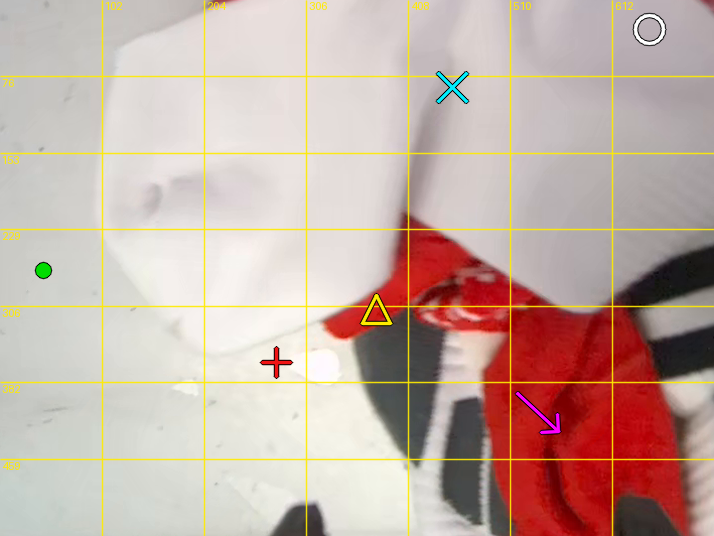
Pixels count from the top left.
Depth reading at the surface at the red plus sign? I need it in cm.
Roughly 24.0 cm.

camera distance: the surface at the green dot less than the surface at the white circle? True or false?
False.

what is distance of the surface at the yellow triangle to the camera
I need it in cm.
Roughly 18.7 cm.

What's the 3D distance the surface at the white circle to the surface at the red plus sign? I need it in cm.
Roughly 15.4 cm.

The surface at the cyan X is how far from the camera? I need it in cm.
Roughly 15.6 cm.

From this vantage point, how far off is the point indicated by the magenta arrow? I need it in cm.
Roughly 17.7 cm.

